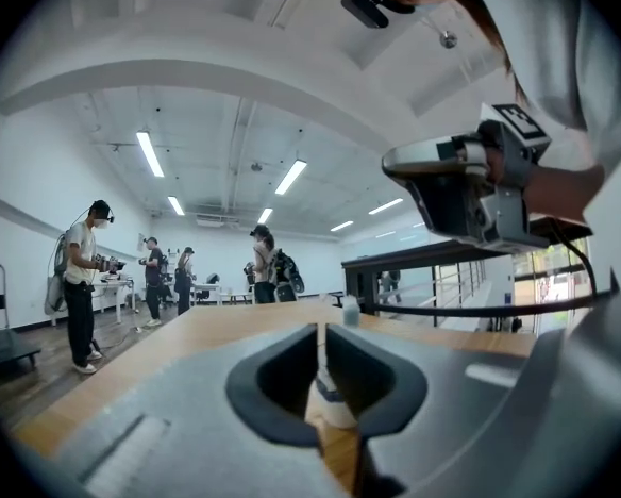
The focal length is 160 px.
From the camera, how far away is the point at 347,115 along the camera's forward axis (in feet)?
3.204

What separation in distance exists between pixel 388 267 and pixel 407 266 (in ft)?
0.279

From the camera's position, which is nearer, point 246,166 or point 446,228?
point 446,228

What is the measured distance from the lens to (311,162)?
323.2cm

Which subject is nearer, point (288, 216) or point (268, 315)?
point (268, 315)

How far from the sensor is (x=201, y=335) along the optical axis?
1.366 ft

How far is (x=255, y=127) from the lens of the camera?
2.216m

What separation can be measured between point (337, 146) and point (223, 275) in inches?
173.02

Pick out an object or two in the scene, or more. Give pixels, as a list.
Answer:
- white toothbrush [330, 401]

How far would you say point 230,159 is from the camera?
2.743 meters

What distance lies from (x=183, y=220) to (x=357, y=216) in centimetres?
566.9

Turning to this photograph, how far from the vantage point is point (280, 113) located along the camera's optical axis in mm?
2012

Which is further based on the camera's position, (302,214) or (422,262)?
(302,214)

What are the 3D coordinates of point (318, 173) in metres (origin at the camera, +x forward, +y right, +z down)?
(3.643, 0.191, -1.811)

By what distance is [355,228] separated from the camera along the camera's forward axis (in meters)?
5.497

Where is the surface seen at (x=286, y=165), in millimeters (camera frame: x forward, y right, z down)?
(3299, -533, -1859)

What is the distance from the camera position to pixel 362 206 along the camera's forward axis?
5.372 meters

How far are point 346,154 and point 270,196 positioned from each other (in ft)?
8.099
